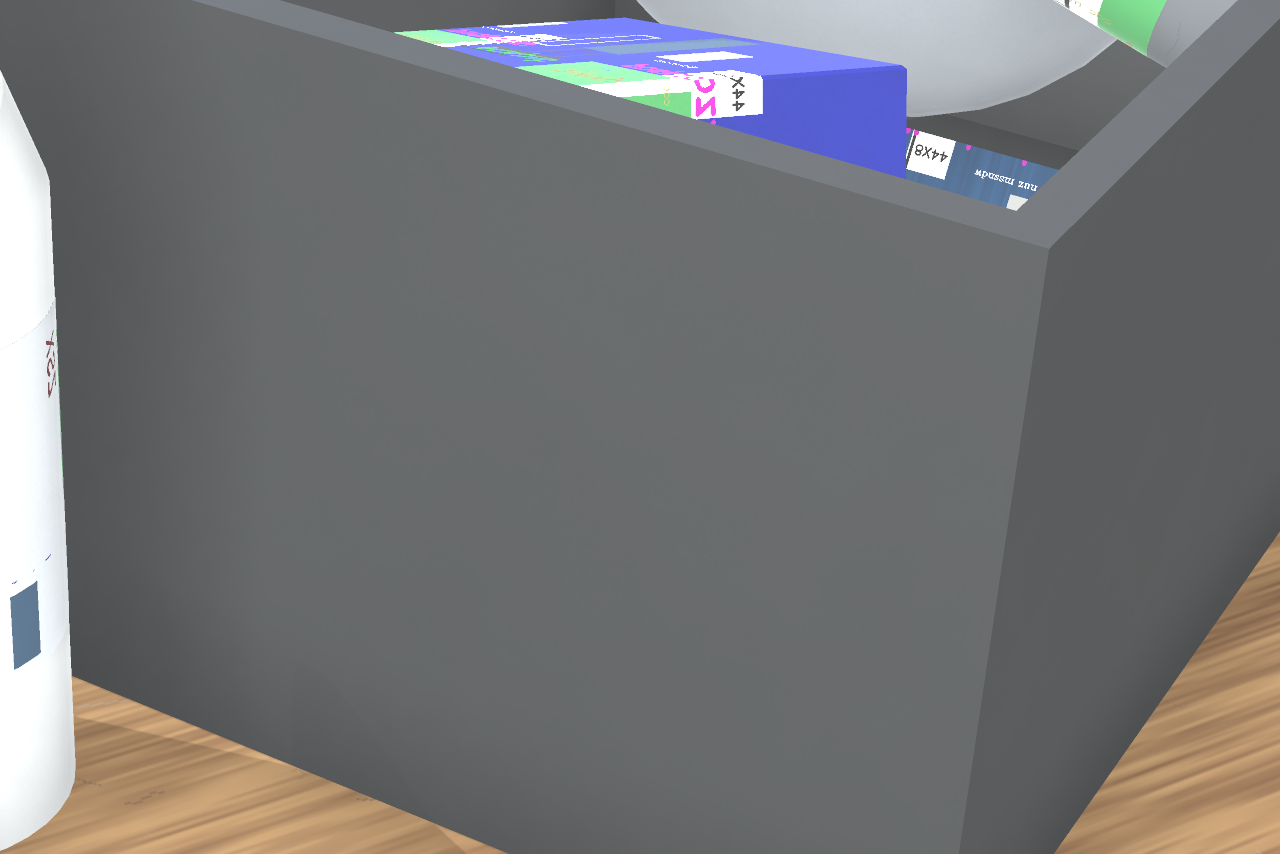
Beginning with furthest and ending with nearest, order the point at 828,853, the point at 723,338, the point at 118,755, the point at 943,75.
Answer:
the point at 943,75
the point at 118,755
the point at 828,853
the point at 723,338

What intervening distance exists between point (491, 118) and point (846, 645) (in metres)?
0.12

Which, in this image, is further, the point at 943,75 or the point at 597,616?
the point at 943,75

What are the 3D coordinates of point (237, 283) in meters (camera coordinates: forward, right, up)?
(0.578, -0.079, 0.028)

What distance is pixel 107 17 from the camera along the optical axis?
565mm

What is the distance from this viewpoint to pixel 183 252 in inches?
22.89

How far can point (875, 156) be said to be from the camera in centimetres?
61.1

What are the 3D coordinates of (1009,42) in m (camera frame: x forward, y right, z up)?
(0.743, 0.093, 0.097)

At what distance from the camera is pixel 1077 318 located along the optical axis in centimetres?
51.3

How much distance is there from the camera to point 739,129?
594mm

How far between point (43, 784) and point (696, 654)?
14.3 centimetres

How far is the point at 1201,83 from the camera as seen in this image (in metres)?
0.55

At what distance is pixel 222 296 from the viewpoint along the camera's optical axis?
0.58 m

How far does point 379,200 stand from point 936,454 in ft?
0.39

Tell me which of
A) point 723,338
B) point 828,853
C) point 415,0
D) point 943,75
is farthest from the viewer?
point 415,0

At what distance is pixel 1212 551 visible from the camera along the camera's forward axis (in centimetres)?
67.2

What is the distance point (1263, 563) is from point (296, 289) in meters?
0.28

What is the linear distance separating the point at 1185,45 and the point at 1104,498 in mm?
171

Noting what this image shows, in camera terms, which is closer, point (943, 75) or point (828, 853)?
point (828, 853)

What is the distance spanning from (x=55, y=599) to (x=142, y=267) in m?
0.07

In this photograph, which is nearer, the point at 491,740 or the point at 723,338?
the point at 723,338

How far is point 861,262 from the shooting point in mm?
505

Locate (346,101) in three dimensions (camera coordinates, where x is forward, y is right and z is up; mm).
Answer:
(545, -54, 60)
